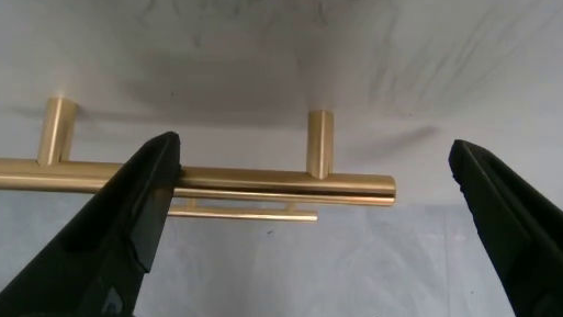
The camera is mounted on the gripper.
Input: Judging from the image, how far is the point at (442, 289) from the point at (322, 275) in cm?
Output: About 17.3 centimetres.
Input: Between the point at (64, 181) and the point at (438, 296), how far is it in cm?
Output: About 50.7 centimetres.
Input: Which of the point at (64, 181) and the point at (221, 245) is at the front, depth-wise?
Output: The point at (64, 181).
